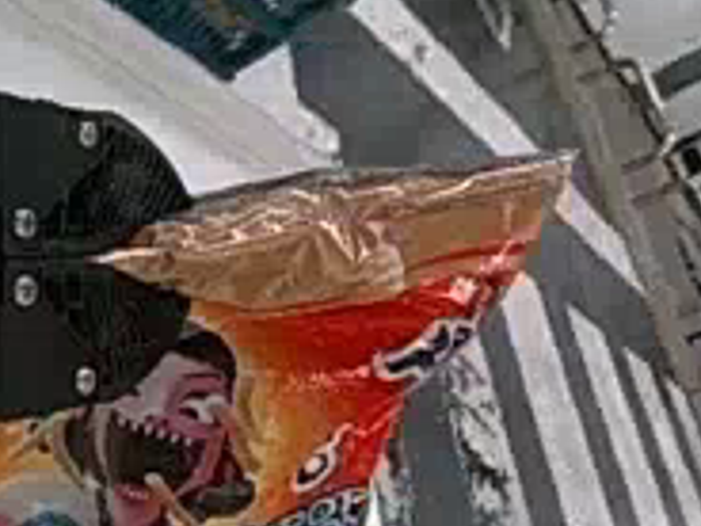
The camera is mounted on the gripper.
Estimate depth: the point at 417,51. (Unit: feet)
13.0 ft

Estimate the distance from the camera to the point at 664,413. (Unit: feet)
16.6 ft

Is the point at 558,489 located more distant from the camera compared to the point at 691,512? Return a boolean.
False

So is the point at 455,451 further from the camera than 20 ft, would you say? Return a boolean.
False

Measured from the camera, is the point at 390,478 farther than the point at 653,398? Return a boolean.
False

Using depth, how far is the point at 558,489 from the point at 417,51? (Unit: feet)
7.0 ft

